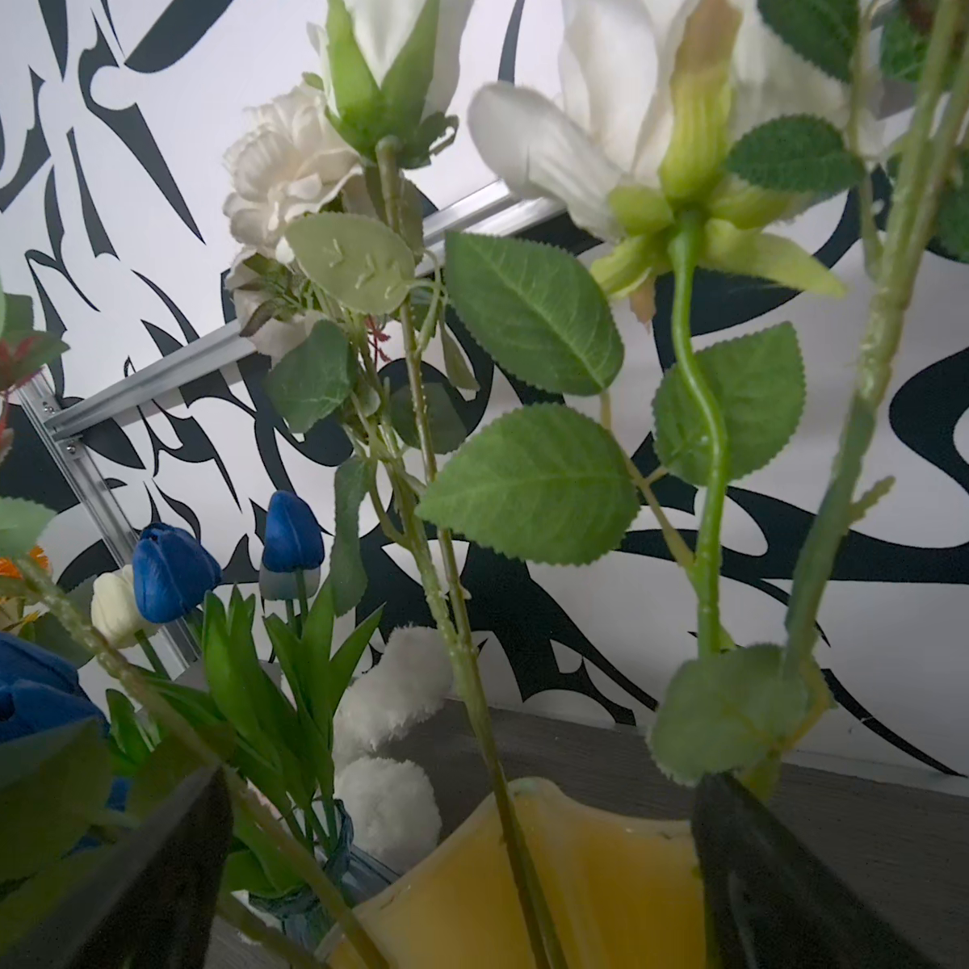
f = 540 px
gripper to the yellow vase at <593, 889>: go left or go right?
Confirmed: right.
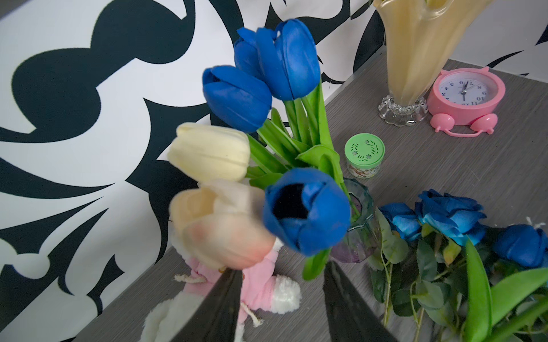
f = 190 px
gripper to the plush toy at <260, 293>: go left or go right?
Confirmed: left.
